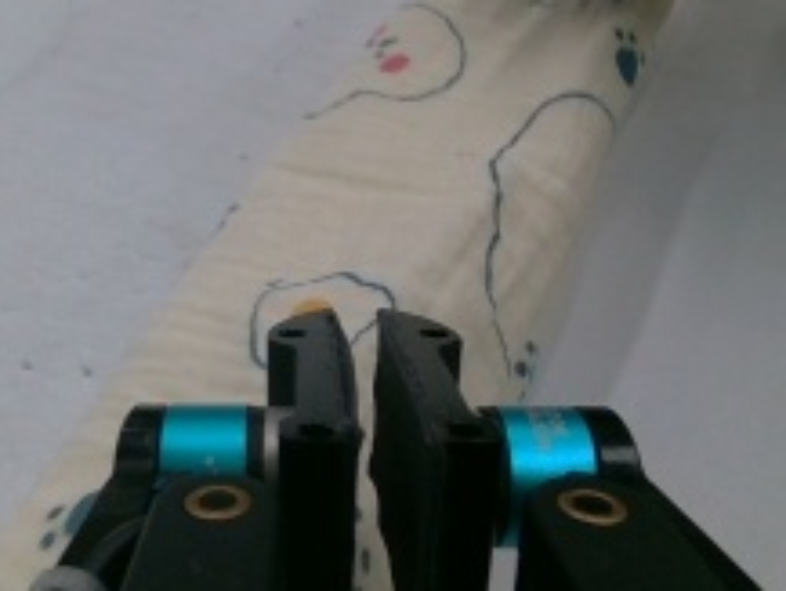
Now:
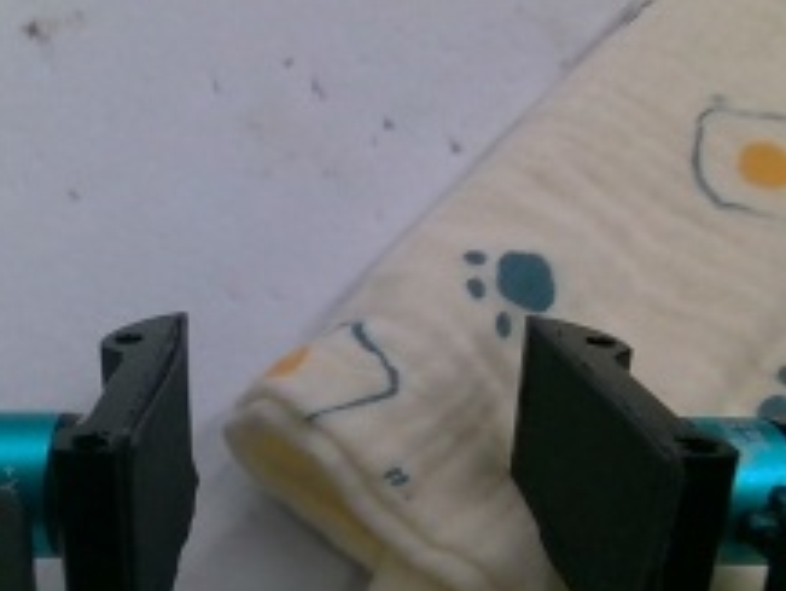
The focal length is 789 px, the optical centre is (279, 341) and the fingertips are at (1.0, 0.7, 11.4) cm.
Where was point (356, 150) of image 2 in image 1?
out of view
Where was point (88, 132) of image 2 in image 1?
out of view
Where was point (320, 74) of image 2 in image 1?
out of view
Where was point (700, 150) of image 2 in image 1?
[256, 333]
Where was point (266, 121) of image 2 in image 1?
out of view
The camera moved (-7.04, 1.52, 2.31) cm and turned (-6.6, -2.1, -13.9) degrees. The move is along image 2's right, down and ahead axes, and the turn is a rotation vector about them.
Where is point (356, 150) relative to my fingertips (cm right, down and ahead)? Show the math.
In image 1: out of view, so can't triangulate
Depth by eye ~ 15.3 cm
Right of the camera = (x - centre x) * depth / focal length = (356 - 279) * 15.3 / 789 = 1.5 cm
Down from the camera = (y - centre y) * depth / focal length = (150 - 341) * 15.3 / 789 = -3.7 cm
Offset = (right, down, depth) - fingertips = (1.5, -3.7, 15.3) - (1.0, 0.7, 11.4) = (0.5, -4.4, 3.9) cm
Between the fingers? no
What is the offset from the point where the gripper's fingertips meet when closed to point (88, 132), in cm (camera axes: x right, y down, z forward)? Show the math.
In image 1: out of view, so can't triangulate
Depth by eye ~ 14.8 cm
Right of the camera = (x - centre x) * depth / focal length = (88 - 279) * 14.8 / 789 = -3.6 cm
Down from the camera = (y - centre y) * depth / focal length = (132 - 341) * 14.8 / 789 = -3.9 cm
Offset = (right, down, depth) - fingertips = (-3.6, -3.9, 14.8) - (1.0, 0.7, 11.4) = (-4.6, -4.6, 3.4) cm
Between the fingers? no
